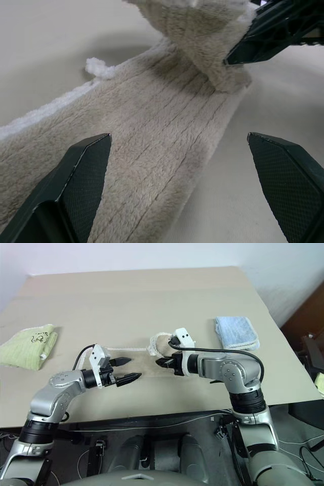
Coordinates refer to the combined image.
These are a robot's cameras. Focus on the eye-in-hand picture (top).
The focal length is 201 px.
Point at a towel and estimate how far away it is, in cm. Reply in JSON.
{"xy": [151, 152], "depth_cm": 11.8}
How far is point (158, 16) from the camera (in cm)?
12.7
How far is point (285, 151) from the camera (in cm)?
7.3
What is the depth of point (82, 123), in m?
0.120
